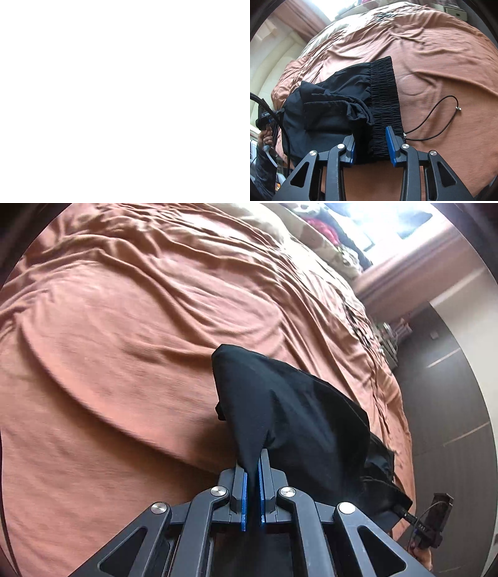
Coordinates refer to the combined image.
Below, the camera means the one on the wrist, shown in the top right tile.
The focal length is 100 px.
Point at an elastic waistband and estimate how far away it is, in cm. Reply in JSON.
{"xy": [384, 96], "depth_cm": 14.3}
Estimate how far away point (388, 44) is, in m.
0.223
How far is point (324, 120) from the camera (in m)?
0.158
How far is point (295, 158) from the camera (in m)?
0.139
